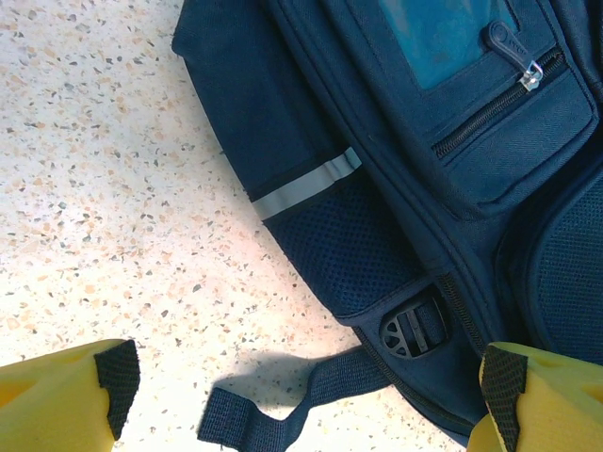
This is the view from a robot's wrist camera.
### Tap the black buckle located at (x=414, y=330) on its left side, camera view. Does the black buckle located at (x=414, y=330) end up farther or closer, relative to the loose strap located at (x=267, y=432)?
farther

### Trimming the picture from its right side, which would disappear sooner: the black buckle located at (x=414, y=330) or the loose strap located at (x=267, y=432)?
the black buckle

